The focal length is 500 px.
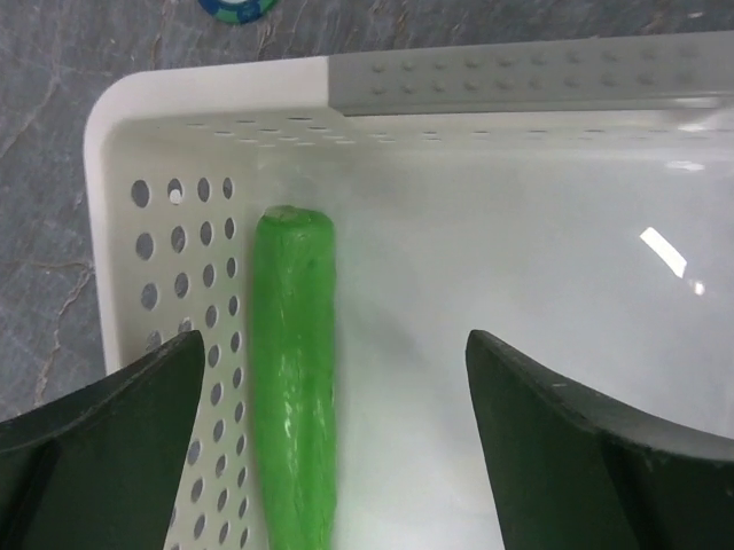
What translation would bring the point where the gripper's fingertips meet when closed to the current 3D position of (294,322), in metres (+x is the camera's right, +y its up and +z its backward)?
(-0.017, 0.002, -0.031)

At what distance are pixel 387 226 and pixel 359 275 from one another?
0.022 m

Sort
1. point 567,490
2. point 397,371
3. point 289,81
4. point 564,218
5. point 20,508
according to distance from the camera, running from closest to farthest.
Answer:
1. point 20,508
2. point 567,490
3. point 289,81
4. point 564,218
5. point 397,371

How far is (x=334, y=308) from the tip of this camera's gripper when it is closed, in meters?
0.039

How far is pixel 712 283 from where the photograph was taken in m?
0.173

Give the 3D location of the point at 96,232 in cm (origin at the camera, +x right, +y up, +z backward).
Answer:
(-7.0, 1.1, -12.5)

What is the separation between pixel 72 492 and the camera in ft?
0.233

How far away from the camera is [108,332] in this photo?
0.421 ft

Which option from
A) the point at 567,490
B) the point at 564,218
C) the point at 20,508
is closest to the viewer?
the point at 20,508

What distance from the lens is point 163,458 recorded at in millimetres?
108

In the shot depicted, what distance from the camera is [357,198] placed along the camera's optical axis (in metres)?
0.191

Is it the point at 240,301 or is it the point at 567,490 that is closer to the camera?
the point at 567,490

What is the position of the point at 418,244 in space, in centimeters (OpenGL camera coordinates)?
(1.9, 1.2, -19.0)

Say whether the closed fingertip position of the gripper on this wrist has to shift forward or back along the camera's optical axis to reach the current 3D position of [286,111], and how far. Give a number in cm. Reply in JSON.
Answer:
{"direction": "back", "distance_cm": 3.4}

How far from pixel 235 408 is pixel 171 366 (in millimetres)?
84

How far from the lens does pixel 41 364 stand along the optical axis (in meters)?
0.245

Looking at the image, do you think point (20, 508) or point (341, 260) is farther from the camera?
point (341, 260)

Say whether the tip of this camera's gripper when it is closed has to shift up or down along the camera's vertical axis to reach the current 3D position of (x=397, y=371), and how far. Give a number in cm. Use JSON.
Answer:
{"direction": "down", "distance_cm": 2.0}

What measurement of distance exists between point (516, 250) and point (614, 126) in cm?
6.0

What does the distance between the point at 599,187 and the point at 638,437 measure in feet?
0.401

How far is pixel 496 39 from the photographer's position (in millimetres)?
172

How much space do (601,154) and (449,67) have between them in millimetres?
93

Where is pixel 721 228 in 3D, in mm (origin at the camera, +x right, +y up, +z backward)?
(117, 15, -169)

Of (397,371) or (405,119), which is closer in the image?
(405,119)

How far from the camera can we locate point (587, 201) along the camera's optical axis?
0.175m

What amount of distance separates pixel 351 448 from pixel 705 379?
0.136 metres

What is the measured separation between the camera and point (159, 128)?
0.414ft
